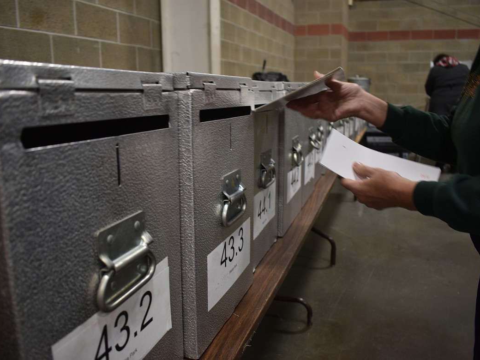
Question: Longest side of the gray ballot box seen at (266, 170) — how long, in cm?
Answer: 40.1 cm end to end.

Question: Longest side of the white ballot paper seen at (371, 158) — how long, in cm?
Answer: 25.9 cm end to end.

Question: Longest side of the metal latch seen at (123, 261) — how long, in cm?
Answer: 12.6 cm end to end.

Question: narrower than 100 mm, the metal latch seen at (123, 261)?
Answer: yep

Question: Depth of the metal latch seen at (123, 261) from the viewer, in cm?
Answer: 60.9 cm.

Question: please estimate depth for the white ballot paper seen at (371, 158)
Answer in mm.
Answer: Somewhere near 1113 mm.

